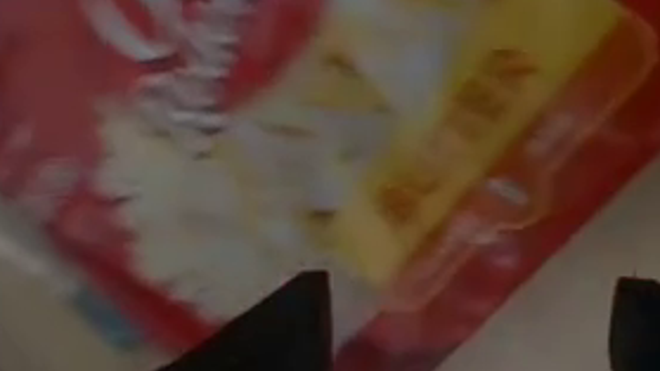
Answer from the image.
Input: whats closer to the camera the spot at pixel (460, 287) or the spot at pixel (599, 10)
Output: The spot at pixel (599, 10).
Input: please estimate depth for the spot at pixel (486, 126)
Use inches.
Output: 4.3 inches.
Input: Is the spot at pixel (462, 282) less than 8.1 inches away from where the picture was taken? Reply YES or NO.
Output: YES.
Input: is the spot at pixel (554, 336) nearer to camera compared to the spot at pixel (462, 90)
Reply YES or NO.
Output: NO.
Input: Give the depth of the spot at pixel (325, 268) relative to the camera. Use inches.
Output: 5.3 inches.
